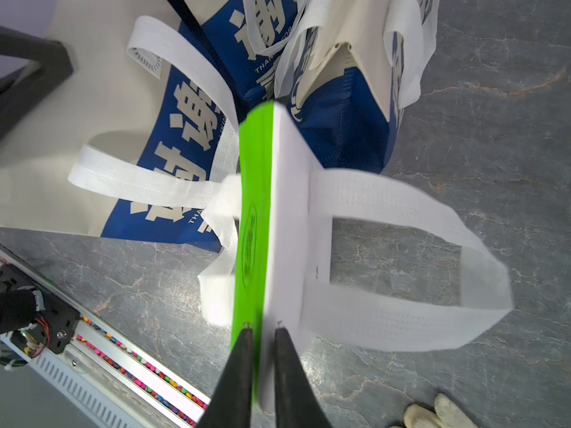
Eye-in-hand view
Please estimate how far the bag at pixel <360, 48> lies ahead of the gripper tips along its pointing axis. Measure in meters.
It's 0.088 m.
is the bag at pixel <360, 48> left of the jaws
no
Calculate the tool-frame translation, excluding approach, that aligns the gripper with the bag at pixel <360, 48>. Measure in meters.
You'd move 0.052 m right and 0.102 m up.
